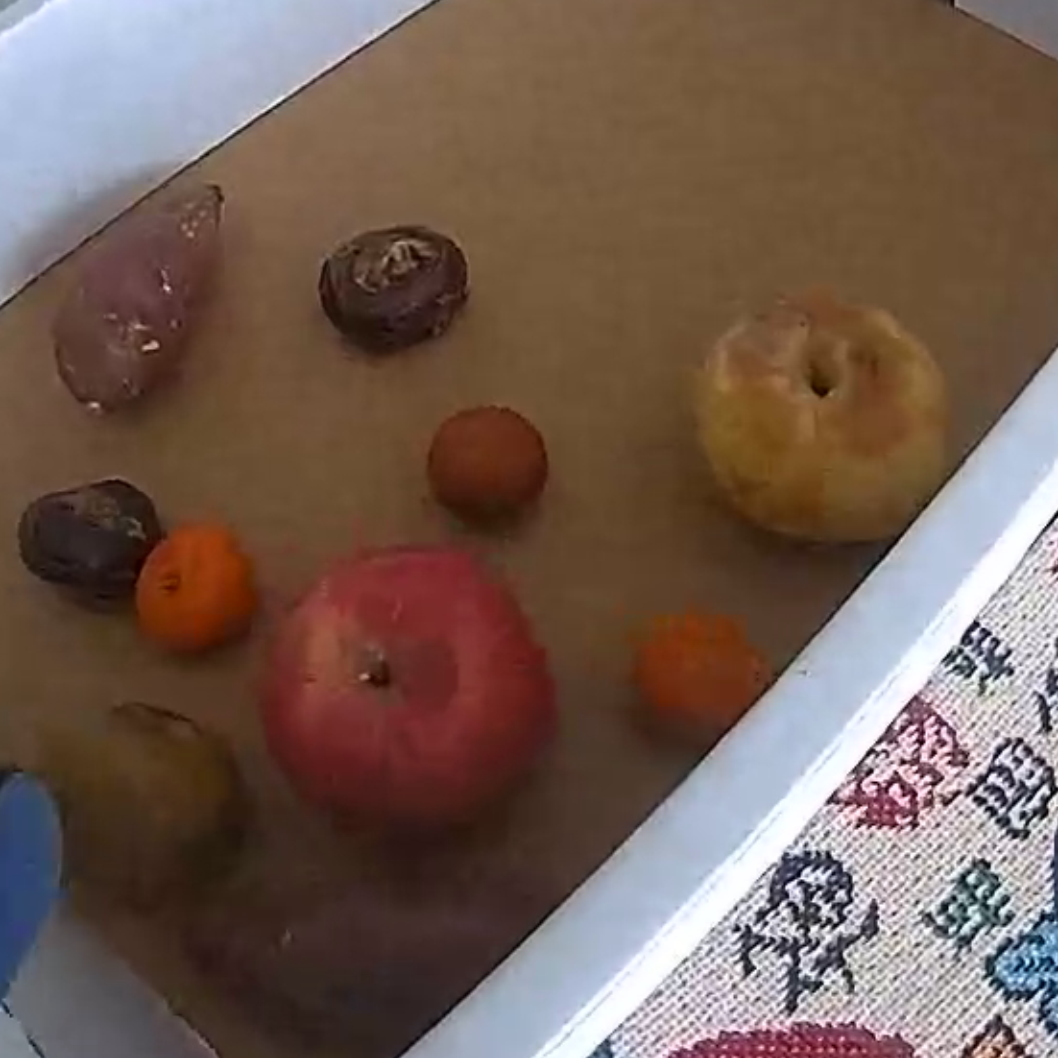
Which way would you flick the apple at 409,682, right or left from the camera's view, to widen its gap to the small orange at 196,586?

Right

From the camera's angle, does the small orange at 196,586 head right if it's pushed away from the apple at 409,682?

No

Along a one-metre shelf, which could you line up fewer of, end to end: the apple at 409,682 or the small orange at 196,586?

The apple

